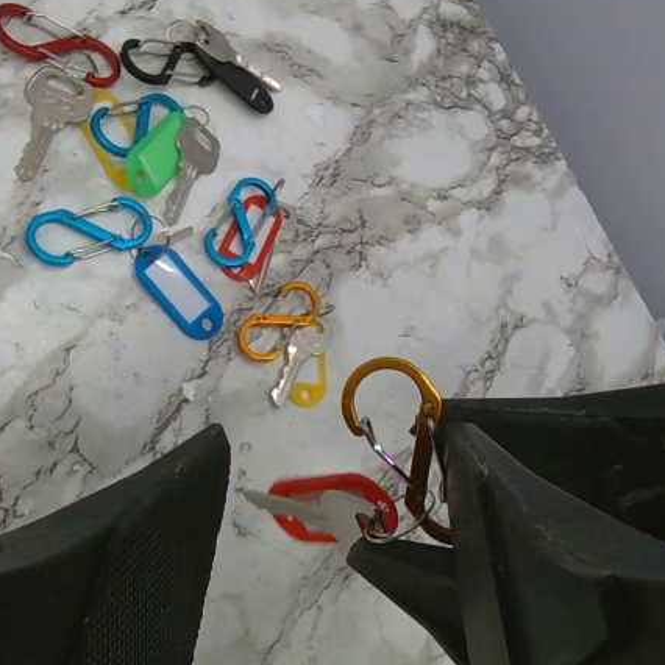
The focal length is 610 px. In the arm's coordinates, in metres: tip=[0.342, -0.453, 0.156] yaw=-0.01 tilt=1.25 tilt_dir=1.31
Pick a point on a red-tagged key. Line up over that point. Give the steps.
Red-tagged key: at (244, 273)
Spot straight below the gripper: (150, 480)
Error right in the image ~ 0.034 m
Error up in the image ~ 0.100 m
Image right, in the arm's axes = (cos(yaw), sin(yaw)) = (cos(-0.01), sin(-0.01)) = (1.000, -0.010)
Image up, in the arm's axes = (-sin(yaw), cos(yaw)) = (0.010, 1.000)
Move = error right * image right + error up * image up = 0.034 * (1.000, -0.010) + 0.100 * (0.010, 1.000) = (0.035, 0.100) m
Target = tip + move = (0.342, -0.453) + (0.035, 0.100) = (0.377, -0.353) m
Distance to move = sqrt(0.035**2 + 0.100**2) = 0.106 m
Already lined up (within 0.02 m)? 0.106 >= 0.02, so no
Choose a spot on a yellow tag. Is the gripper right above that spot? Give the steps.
Yellow tag: at (116, 172)
Spot straight below the gripper: (150, 480)
Error right in the image ~ -0.030 m
Error up in the image ~ 0.132 m
Image right, in the arm's axes = (cos(yaw), sin(yaw)) = (cos(-0.01), sin(-0.01)) = (1.000, -0.010)
Image up, in the arm's axes = (-sin(yaw), cos(yaw)) = (0.010, 1.000)
Move = error right * image right + error up * image up = -0.030 * (1.000, -0.010) + 0.132 * (0.010, 1.000) = (-0.029, 0.132) m
Target = tip + move = (0.342, -0.453) + (-0.029, 0.132) = (0.313, -0.321) m
Distance to move = sqrt((-0.029)**2 + 0.132**2) = 0.135 m
Lined up (within 0.02 m)? 0.135 >= 0.02, so no
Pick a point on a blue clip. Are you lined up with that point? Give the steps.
Blue clip: at (74, 220)
Spot straight below the gripper: (150, 480)
Error right in the image ~ -0.044 m
Error up in the image ~ 0.103 m
Image right, in the arm's axes = (cos(yaw), sin(yaw)) = (cos(-0.01), sin(-0.01)) = (1.000, -0.010)
Image up, in the arm's axes = (-sin(yaw), cos(yaw)) = (0.010, 1.000)
Move = error right * image right + error up * image up = -0.044 * (1.000, -0.010) + 0.103 * (0.010, 1.000) = (-0.043, 0.103) m
Target = tip + move = (0.342, -0.453) + (-0.043, 0.103) = (0.299, -0.350) m
Distance to move = sqrt((-0.043)**2 + 0.103**2) = 0.112 m
Lined up (within 0.02 m)? 0.112 >= 0.02, so no
